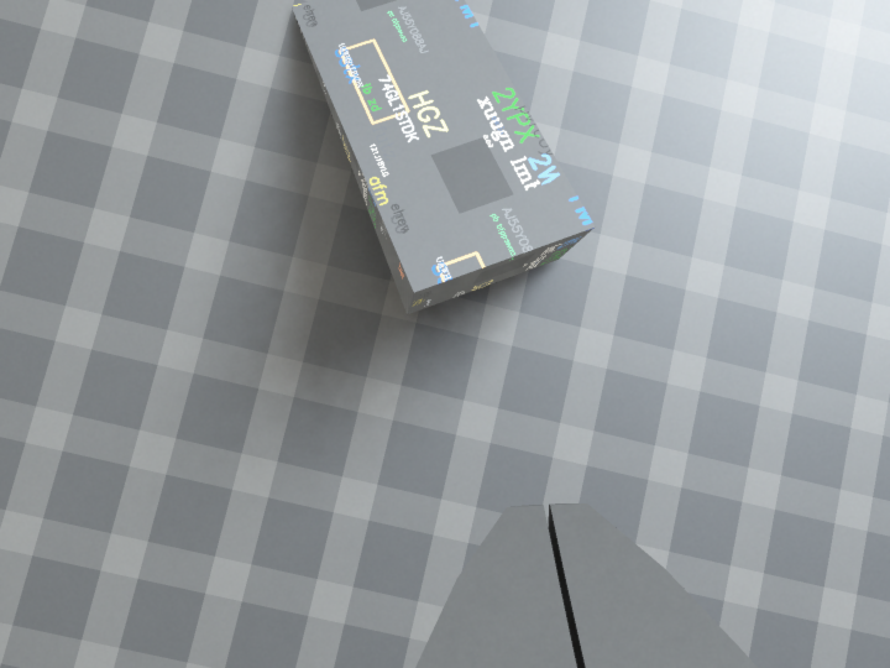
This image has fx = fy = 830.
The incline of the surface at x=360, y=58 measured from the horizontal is 23 deg.
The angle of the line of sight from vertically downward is 8 deg.
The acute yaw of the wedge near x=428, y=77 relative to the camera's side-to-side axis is 69 deg.
